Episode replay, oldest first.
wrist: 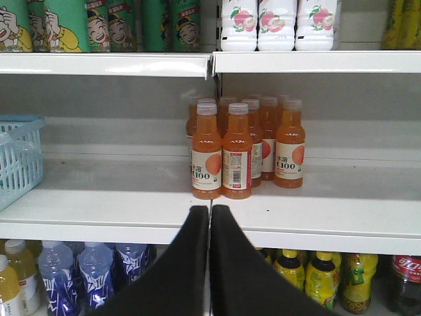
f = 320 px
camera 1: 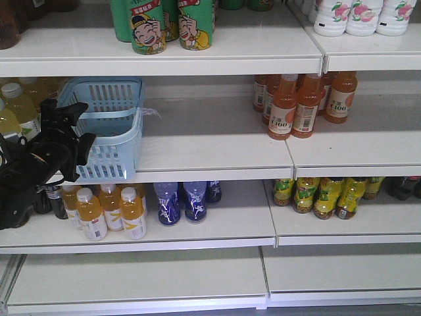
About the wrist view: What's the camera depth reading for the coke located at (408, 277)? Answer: Roughly 28.5 inches
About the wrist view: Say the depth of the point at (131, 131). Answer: Roughly 35.5 inches
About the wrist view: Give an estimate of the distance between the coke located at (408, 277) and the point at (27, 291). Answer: Roughly 33.3 inches
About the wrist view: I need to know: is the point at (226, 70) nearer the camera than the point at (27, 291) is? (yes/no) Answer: Yes
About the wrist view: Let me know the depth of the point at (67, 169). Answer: Roughly 33.4 inches
